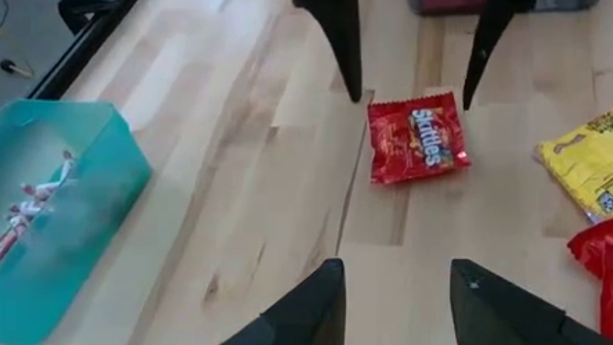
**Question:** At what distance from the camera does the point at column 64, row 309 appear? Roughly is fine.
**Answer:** About 13in from the camera.

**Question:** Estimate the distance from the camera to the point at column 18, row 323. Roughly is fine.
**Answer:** The point at column 18, row 323 sits about 12in away.

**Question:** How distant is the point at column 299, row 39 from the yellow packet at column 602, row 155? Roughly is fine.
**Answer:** 12in or so.

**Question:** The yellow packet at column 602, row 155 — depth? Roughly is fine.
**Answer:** Close to 11in.

